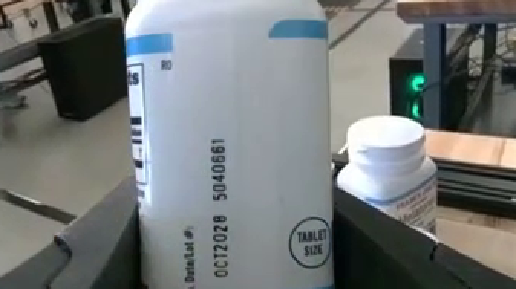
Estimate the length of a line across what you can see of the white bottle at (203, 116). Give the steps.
Actual size ≈ 3.4 cm
Edges: (130, 122), (328, 108)
Size in pixels = √((328 - 130)² + (122 - 108)²) = 198 px
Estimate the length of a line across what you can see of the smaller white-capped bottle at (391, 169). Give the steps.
Actual size ≈ 4.9 cm
Edges: (348, 159), (437, 181)
Size in pixels = √((437 - 348)² + (181 - 159)²) = 92 px
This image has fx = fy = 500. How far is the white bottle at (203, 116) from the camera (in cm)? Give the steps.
Distance from the camera = focal length × actual size / size in pixels = 500 × 3.4 / 198 = 8.6 cm
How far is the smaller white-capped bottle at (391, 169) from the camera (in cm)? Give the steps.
Distance from the camera = focal length × actual size / size in pixels = 500 × 4.9 / 92 = 26.6 cm
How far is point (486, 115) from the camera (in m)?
2.170
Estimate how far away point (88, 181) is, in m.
2.649
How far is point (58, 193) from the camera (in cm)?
257.4
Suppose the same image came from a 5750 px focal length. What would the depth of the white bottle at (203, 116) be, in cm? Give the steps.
Distance from the camera = focal length × actual size / size in pixels = 5750 × 3.4 / 198 = 98.7 cm
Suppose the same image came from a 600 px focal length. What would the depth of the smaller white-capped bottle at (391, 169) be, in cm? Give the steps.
Distance from the camera = focal length × actual size / size in pixels = 600 × 4.9 / 92 = 32.0 cm
